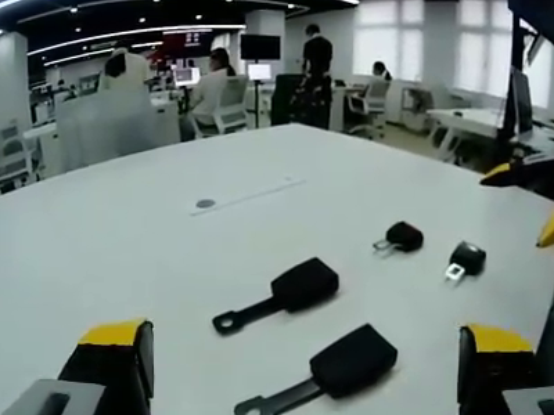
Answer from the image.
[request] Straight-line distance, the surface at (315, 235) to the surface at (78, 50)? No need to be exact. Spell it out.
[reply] Six hundred ninety-six centimetres.
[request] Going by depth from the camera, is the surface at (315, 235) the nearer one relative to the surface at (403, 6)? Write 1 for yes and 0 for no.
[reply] 1
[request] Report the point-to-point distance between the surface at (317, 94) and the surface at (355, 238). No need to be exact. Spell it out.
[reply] Two hundred eighty-four centimetres.
